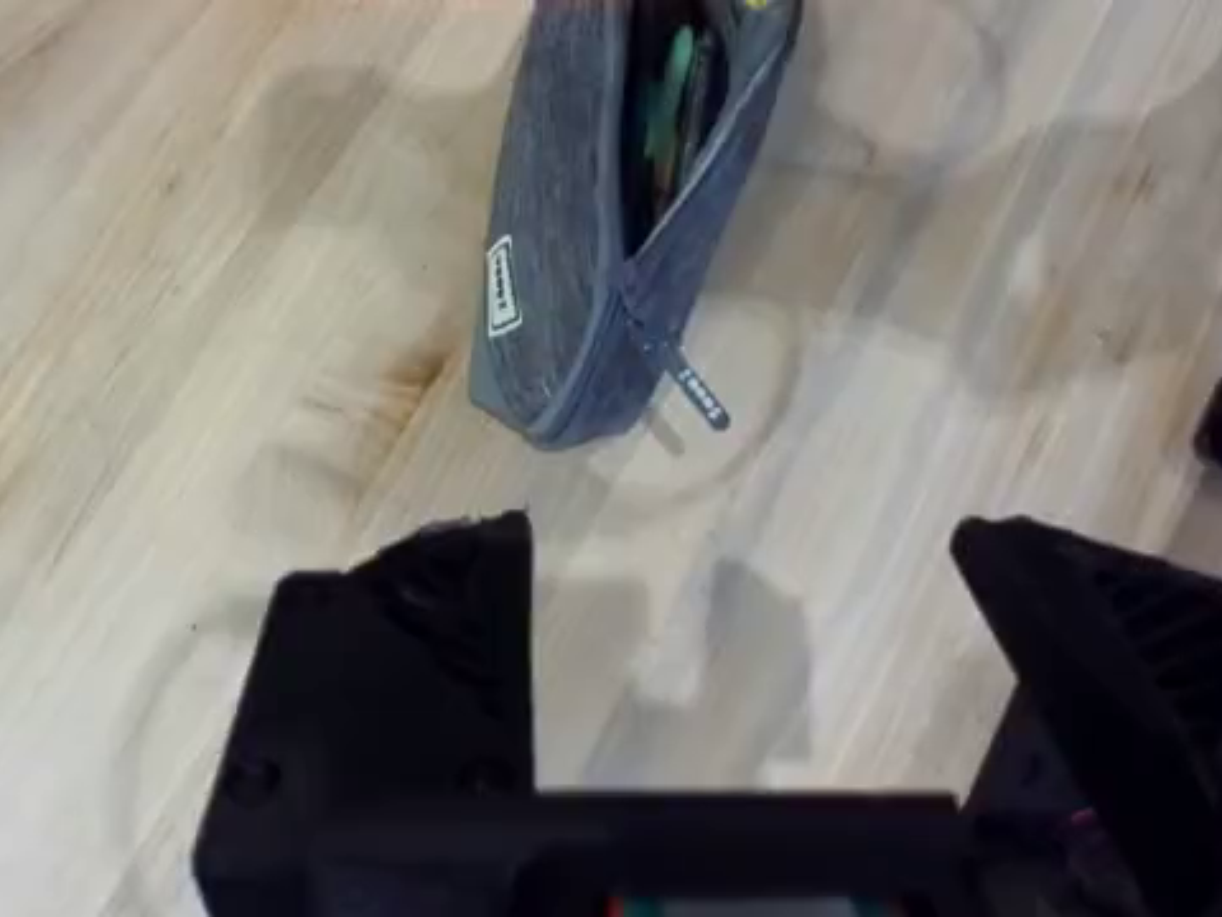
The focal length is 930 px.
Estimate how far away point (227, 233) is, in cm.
41.1
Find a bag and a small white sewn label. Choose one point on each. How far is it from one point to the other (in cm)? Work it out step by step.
Bag: at (647, 87), depth ≈ 40.1 cm
Small white sewn label: at (505, 319), depth ≈ 37.0 cm
Offset across the image ≈ 12.1 cm
Depth offset = 40.1 - 37.0 = 3.1 cm
Straight-line distance = √(offset across the image² + depth offset²) = √(12.1² + 3.1²) = 12.5 cm
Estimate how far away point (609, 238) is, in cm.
32.5
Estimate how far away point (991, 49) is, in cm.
46.4
